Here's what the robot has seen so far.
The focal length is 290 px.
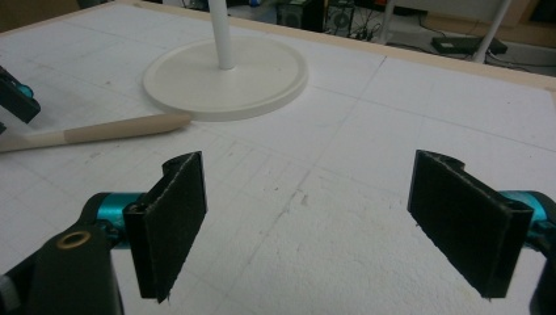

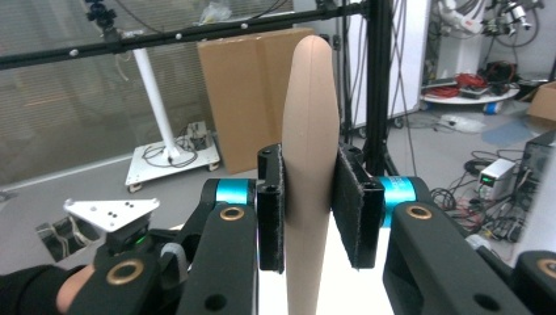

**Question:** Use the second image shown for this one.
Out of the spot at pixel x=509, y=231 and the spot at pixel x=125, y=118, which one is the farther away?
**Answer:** The spot at pixel x=125, y=118.

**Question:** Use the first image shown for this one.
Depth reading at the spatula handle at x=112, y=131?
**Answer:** About 27.1 centimeters.

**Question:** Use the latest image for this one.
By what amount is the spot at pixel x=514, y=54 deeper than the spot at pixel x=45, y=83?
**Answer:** About 46.1 centimeters.

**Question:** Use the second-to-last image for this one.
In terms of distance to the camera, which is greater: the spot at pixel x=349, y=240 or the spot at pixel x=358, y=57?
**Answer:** The spot at pixel x=358, y=57.

